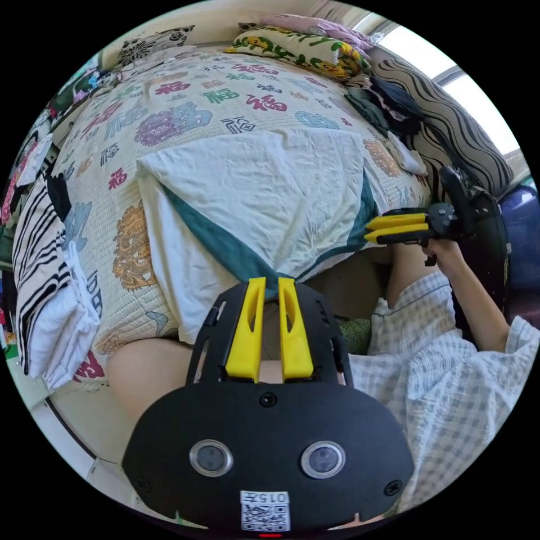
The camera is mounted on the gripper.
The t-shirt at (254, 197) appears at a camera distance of 26.0 cm.
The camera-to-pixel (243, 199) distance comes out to 25.3 cm.
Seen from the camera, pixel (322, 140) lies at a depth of 30.3 cm.
